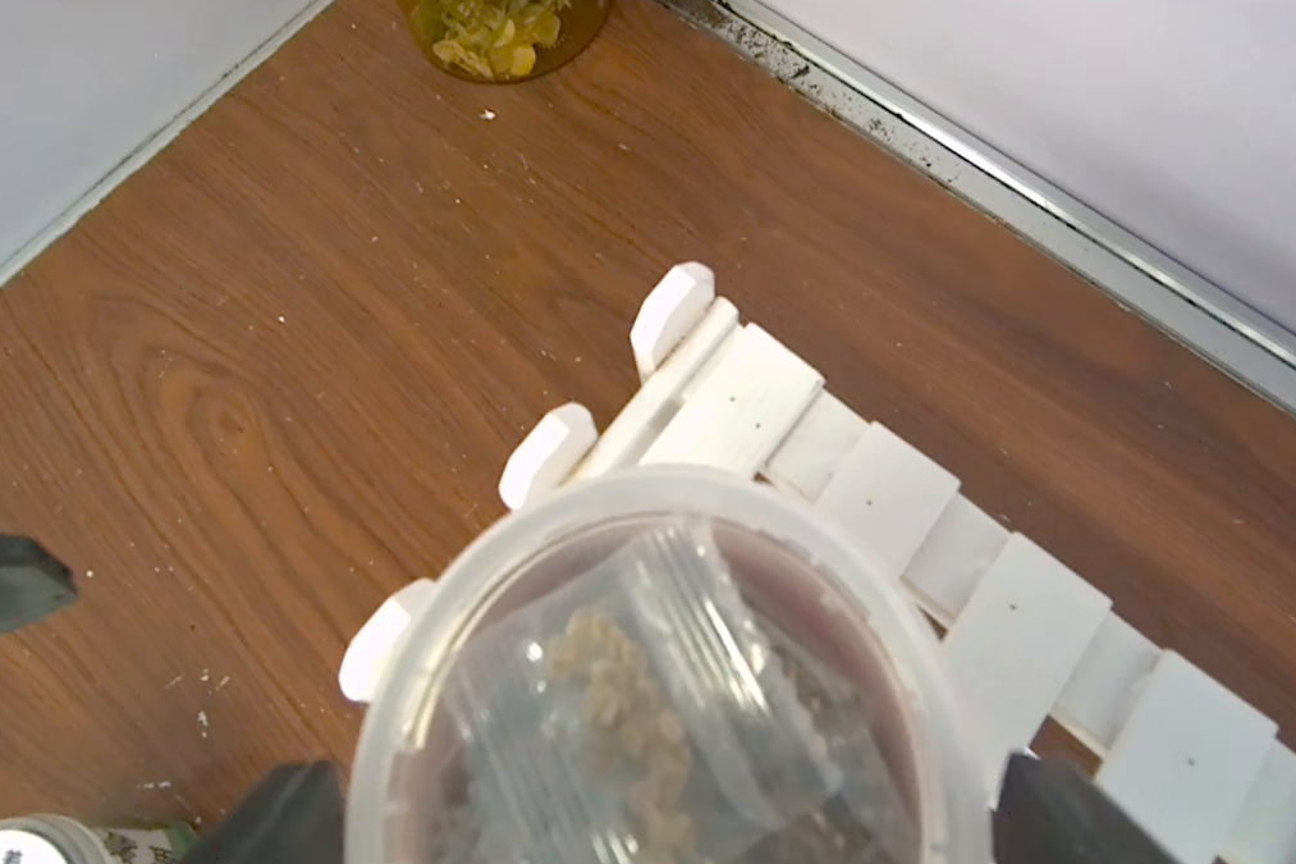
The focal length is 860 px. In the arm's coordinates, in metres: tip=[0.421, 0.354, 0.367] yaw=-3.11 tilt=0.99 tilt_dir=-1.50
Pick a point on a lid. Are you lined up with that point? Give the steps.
Lid: pixel (667, 808)
Going straight down, the gripper lands at: (685, 823)
Offset right in the picture ≈ -0.002 m
Offset up in the picture ≈ 0.002 m
Picture right, in the arm's axes = (cos(yaw), sin(yaw)) = (cos(-3.11), sin(-3.11)) = (-1.000, -0.032)
Picture up, in the arm's axes = (-sin(yaw), cos(yaw)) = (0.032, -1.000)
Move = offset right · picture right + offset up · picture up = -0.002 · (-1.000, -0.032) + 0.002 · (0.032, -1.000) = (0.002, -0.002) m
Goal = tip + move = (0.421, 0.354) + (0.002, -0.002) = (0.423, 0.352) m
Distance to move = √(0.002² + (-0.002)²) = 0.003 m
Lined up (within 0.02 m)? 0.003 < 0.02, so yes
